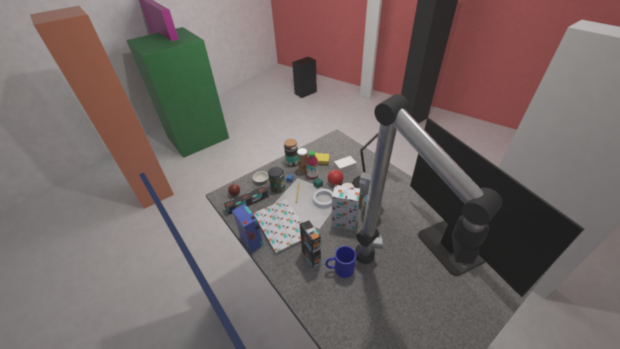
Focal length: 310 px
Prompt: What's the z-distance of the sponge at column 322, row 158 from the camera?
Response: 1.60 metres.

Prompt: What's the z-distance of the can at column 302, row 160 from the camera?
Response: 1.50 metres.

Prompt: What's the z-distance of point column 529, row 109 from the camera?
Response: 1.53 metres.

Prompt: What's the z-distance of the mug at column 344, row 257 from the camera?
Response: 1.17 metres.

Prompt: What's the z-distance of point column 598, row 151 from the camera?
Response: 1.38 metres.

